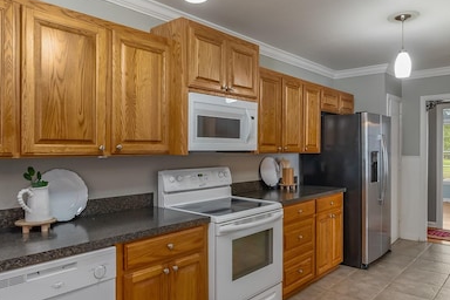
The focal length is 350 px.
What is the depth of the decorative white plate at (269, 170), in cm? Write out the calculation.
Opposite edges: (269, 156), (269, 187)
Physical span ≈ 34.2 cm
Span in pixels = 187 − 156 = 31 px
Depth = focal length × physical span / span in pixels = 350 × 34.2 / 31 = 386.1 cm
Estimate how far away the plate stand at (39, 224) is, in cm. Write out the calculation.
Opposite edges: (14, 225), (56, 222)
Physical span ≈ 21.8 cm
Span in pixels = √((56 − 14)² + (225 − 222)²) = 42 px
Depth = focal length × physical span / span in pixels = 350 × 21.8 / 42 = 181.7 cm
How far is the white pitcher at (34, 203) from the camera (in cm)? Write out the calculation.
Opposite edges: (34, 186), (34, 222)
Physical span ≈ 19.1 cm
Span in pixels = 222 − 186 = 36 px
Depth = focal length × physical span / span in pixels = 350 × 19.1 / 36 = 185.7 cm
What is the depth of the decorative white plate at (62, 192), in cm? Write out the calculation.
Opposite edges: (64, 168), (64, 222)
Physical span ≈ 33.4 cm
Span in pixels = 222 − 168 = 54 px
Depth = focal length × physical span / span in pixels = 350 × 33.4 / 54 = 216.5 cm
